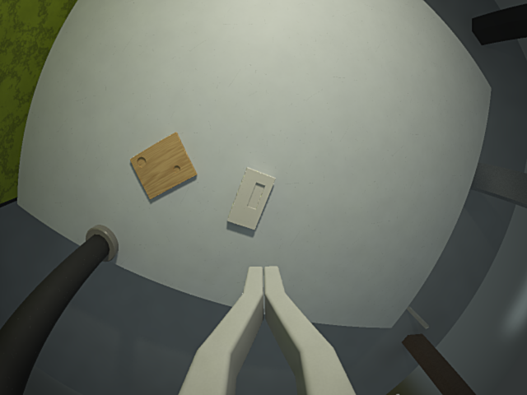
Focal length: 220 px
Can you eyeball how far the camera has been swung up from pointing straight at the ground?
17 deg
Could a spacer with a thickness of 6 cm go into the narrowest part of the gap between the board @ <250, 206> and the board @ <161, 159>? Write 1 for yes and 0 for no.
1
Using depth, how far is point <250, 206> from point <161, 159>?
20 cm
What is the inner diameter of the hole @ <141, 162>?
2 cm
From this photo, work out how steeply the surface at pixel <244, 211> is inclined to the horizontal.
1 deg
